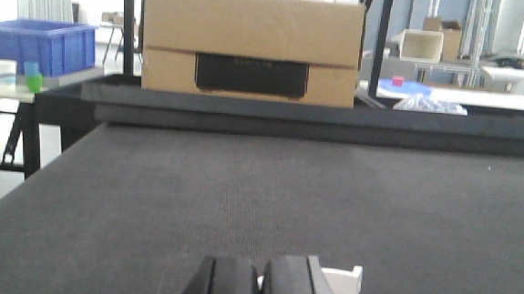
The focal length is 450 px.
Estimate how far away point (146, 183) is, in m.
0.656
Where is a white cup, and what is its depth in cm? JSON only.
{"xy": [4, 68], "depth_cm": 139.9}
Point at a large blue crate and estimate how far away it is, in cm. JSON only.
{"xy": [60, 45], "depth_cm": 152.3}
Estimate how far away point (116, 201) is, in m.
0.585
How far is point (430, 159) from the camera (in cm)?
90.8
